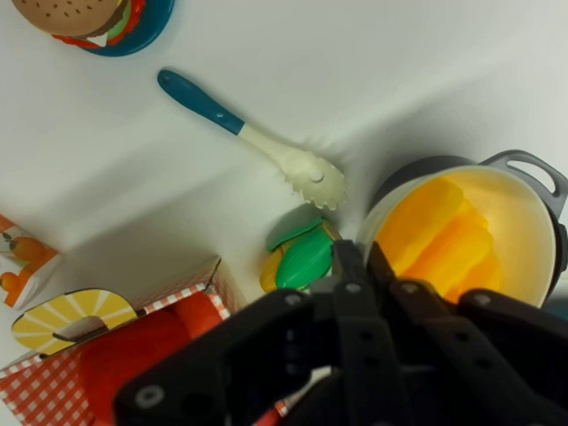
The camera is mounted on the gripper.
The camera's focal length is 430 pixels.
Tell which is farther away: the bench at (455, 89) or the white bowl at (523, 237). Format: JSON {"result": "bench"}
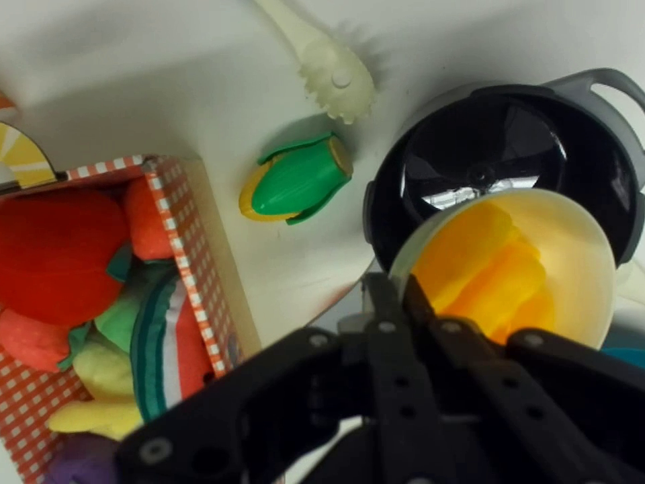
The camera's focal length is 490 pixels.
Tell which is farther away: the basket at (194, 249) or the bowl at (579, 269). Format: JSON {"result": "basket"}
